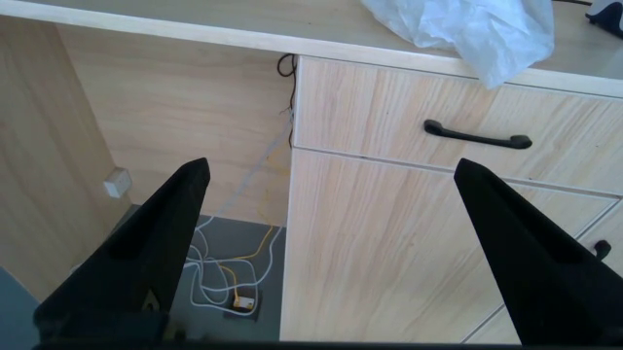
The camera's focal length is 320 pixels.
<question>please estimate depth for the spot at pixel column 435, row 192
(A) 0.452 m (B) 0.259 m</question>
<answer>(A)</answer>
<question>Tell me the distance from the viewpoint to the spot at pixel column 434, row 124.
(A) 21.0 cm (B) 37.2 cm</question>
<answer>(B)</answer>
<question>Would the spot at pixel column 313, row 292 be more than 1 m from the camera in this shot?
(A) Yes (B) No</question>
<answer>(B)</answer>
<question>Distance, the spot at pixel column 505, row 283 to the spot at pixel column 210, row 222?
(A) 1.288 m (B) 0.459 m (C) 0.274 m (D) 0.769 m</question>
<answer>(A)</answer>
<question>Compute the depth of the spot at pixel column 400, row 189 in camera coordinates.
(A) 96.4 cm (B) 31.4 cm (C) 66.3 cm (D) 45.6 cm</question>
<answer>(D)</answer>
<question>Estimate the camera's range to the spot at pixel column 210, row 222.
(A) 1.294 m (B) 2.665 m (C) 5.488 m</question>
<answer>(A)</answer>
